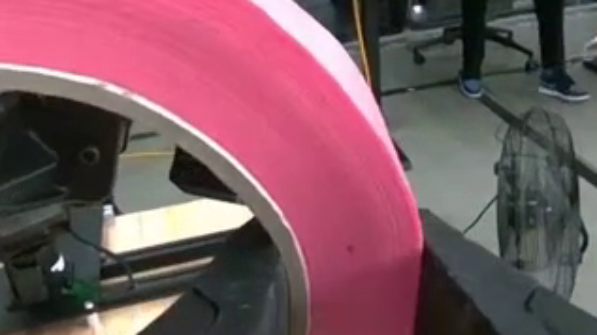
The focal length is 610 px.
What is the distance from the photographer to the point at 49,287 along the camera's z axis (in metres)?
0.653

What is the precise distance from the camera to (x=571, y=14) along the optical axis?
13.686 ft

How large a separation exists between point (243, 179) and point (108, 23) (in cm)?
2.8

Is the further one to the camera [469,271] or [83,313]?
[83,313]

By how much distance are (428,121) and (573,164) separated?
1.266 meters

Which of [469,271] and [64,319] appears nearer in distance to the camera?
[469,271]

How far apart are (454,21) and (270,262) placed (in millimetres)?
3959

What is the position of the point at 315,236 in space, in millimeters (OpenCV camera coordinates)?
(3, 10, 92)

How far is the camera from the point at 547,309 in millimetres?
70

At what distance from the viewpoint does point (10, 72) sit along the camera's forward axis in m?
0.081

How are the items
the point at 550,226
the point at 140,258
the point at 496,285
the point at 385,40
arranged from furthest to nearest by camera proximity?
the point at 385,40
the point at 550,226
the point at 140,258
the point at 496,285

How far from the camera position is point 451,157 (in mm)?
2660

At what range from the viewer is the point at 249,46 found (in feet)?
0.263

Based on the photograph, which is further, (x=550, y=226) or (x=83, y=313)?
(x=550, y=226)

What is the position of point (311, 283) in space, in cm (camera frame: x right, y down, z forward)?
(0.2, 1.8, 9.5)

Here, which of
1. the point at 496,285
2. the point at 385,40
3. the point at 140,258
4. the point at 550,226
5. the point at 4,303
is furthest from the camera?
the point at 385,40

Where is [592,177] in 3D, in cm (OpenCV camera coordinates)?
(115.7, 3.8, 241.7)

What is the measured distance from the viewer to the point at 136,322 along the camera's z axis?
25.53 inches

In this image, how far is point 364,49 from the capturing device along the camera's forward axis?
266.0cm

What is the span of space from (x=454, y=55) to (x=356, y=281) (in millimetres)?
3800

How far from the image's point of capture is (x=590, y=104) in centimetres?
299.1

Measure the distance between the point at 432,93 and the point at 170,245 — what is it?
2.729 metres

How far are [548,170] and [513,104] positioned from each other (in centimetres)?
147.4
